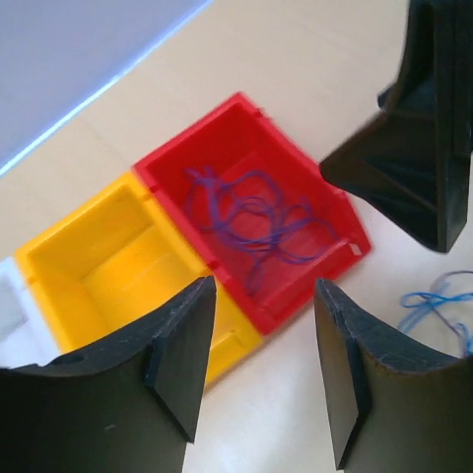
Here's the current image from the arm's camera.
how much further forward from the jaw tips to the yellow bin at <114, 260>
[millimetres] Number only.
148

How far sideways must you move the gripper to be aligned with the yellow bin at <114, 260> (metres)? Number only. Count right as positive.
-0.159

